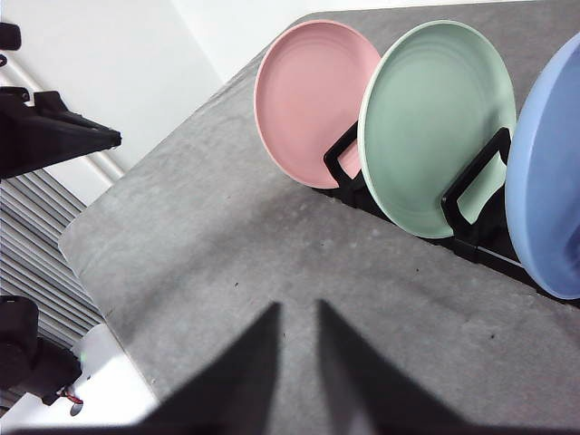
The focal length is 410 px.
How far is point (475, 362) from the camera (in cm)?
34.5
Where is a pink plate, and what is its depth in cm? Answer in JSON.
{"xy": [314, 72], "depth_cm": 51.2}
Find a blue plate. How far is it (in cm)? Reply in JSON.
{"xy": [542, 178], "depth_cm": 27.5}
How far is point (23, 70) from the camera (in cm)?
127.2
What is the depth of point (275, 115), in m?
0.50
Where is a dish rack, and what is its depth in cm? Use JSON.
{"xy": [482, 242], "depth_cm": 39.4}
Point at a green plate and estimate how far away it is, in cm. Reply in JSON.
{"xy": [438, 100], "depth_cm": 39.8}
